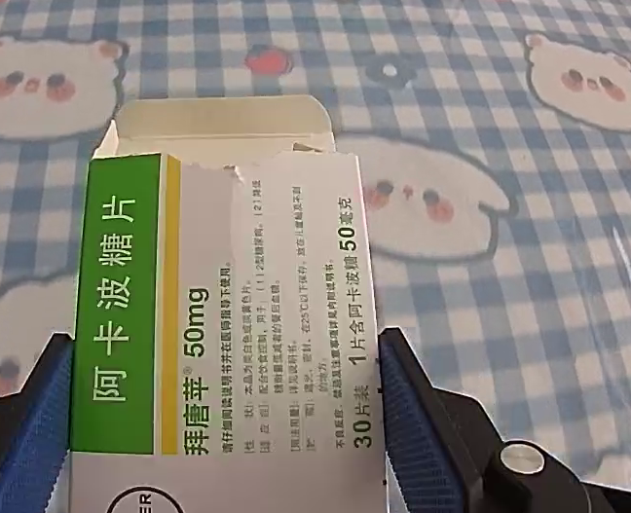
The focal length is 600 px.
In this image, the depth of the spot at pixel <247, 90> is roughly 31.0 cm.
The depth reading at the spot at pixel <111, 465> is 10.3 cm.
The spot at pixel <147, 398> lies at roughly 10.8 cm from the camera.
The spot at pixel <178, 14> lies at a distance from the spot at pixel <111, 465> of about 29.8 cm.
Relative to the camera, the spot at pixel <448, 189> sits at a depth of 29.7 cm.
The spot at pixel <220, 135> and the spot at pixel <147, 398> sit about 6.7 cm from each other.
